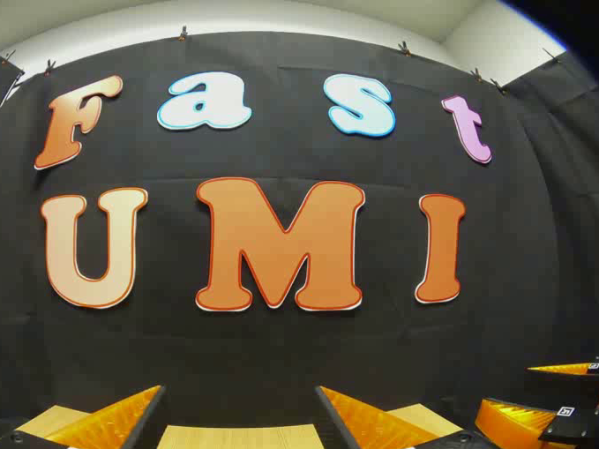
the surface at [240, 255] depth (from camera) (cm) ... 58.0
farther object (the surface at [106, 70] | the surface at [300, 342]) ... surface at [106, 70]
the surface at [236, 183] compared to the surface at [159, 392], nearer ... surface at [159, 392]
